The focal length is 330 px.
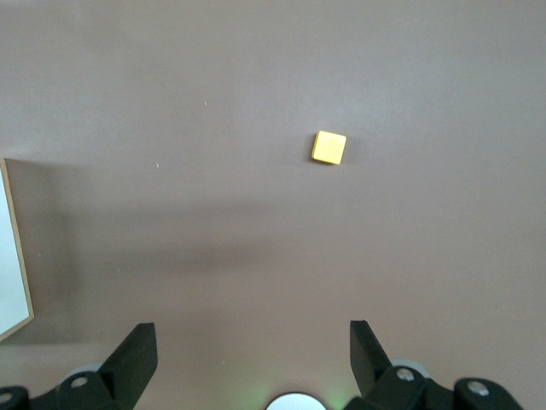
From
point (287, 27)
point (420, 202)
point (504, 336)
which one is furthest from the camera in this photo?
point (504, 336)

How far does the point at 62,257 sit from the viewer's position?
27.52 inches

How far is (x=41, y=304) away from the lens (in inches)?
28.38

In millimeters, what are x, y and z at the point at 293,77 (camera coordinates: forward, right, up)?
(616, 34, 241)

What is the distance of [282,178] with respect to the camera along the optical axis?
65.0 cm

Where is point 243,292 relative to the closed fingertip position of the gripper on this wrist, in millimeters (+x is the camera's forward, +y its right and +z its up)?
(532, -56, -122)

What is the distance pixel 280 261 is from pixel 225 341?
0.219m

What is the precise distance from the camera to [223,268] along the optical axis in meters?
0.688

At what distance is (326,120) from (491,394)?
57.8 centimetres

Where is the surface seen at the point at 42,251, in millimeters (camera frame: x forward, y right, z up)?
(698, -497, -96)

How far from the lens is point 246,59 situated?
2.011ft

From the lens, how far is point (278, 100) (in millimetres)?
624

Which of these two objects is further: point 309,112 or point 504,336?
point 504,336

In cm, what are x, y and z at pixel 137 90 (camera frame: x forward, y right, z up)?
(63.1, -26.4, 22.3)

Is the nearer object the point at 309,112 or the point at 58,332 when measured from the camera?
the point at 309,112

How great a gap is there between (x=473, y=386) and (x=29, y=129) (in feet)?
2.645

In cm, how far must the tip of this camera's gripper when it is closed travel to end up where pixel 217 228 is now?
52.0

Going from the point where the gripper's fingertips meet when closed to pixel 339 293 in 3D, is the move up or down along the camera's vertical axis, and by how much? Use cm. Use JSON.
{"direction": "down", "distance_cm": 12.1}

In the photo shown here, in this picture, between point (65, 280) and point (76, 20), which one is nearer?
point (76, 20)

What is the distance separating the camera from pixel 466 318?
685 millimetres

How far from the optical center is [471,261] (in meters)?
0.664

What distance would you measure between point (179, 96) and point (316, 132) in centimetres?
27.0

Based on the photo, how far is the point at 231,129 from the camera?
63.7 centimetres

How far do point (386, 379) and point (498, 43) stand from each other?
0.700 metres

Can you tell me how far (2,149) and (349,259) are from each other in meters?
0.734

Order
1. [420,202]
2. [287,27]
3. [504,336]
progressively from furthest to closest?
[504,336] → [420,202] → [287,27]

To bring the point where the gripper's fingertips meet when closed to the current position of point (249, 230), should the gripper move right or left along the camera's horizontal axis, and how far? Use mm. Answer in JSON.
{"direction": "left", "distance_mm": 41}
